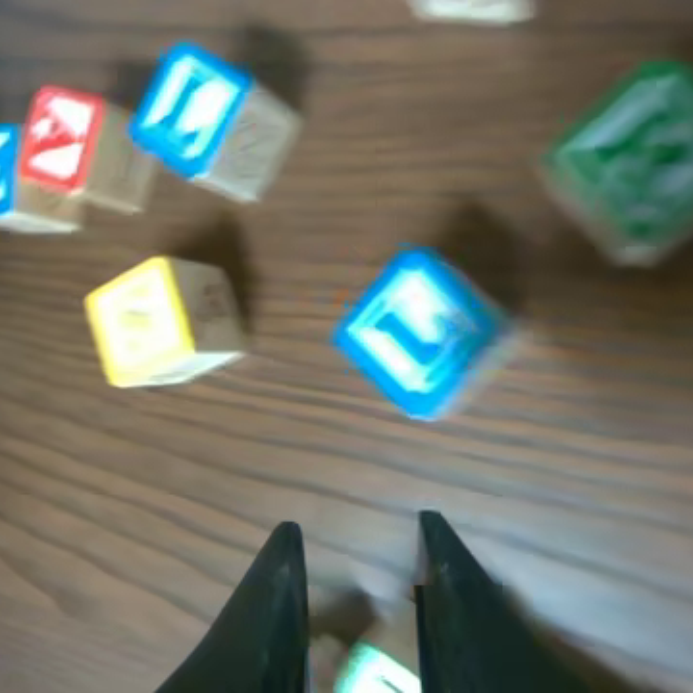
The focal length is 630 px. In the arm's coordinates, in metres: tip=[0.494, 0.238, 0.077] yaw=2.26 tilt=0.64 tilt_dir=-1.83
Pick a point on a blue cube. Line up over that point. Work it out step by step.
Blue cube: pixel (418, 330)
Where the gripper would land: (465, 494)
Error right in the picture ≈ -0.003 m
Error up in the picture ≈ 0.042 m
Picture right, in the arm's axes = (cos(yaw), sin(yaw)) = (cos(2.26), sin(2.26)) = (-0.636, 0.772)
Picture up, in the arm's axes = (-sin(yaw), cos(yaw)) = (-0.772, -0.636)
Move = error right · picture right + error up · picture up = -0.003 · (-0.636, 0.772) + 0.042 · (-0.772, -0.636) = (-0.031, -0.029) m
Target = tip + move = (0.494, 0.238) + (-0.031, -0.029) = (0.463, 0.209) m
Distance to move = √((-0.031)² + (-0.029)²) = 0.042 m
Already lined up (within 0.02 m)? 0.042 ≥ 0.02, so no
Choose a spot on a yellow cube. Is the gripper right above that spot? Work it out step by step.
Yellow cube: pixel (166, 320)
Where the gripper would land: (465, 494)
Error right in the picture ≈ -0.076 m
Error up in the picture ≈ 0.047 m
Picture right, in the arm's axes = (cos(yaw), sin(yaw)) = (cos(2.26), sin(2.26)) = (-0.636, 0.772)
Picture up, in the arm's axes = (-sin(yaw), cos(yaw)) = (-0.772, -0.636)
Move = error right · picture right + error up · picture up = -0.076 · (-0.636, 0.772) + 0.047 · (-0.772, -0.636) = (0.012, -0.089) m
Target = tip + move = (0.494, 0.238) + (0.012, -0.089) = (0.506, 0.149) m
Distance to move = √(0.012² + (-0.089)²) = 0.090 m
Lined up (within 0.02 m)? 0.090 ≥ 0.02, so no
